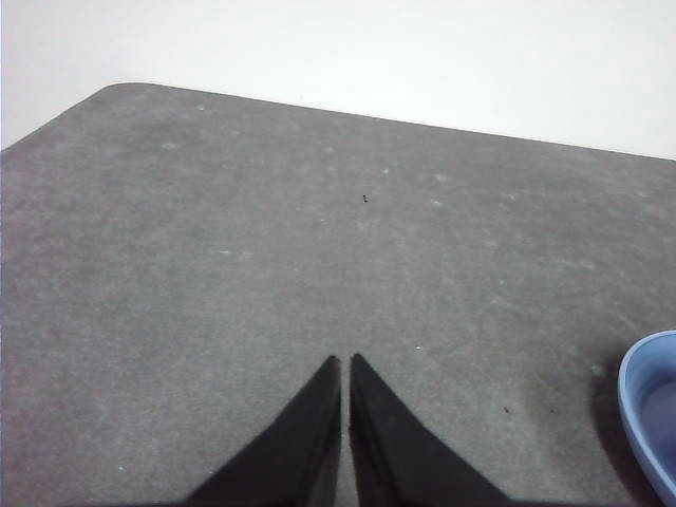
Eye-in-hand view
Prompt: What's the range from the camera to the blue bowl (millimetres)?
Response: 304mm

